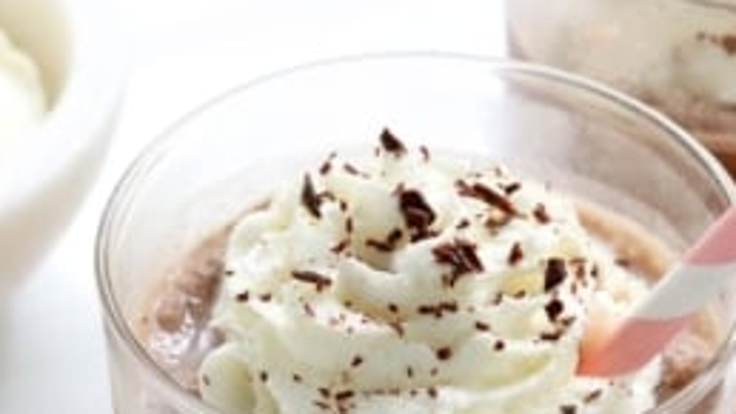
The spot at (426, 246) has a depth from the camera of 51 centimetres.
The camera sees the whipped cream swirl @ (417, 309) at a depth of 51 centimetres.
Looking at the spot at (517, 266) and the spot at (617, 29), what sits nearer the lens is the spot at (517, 266).
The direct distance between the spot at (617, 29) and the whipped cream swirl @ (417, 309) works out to 11 centimetres.
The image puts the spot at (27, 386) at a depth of 65 centimetres.
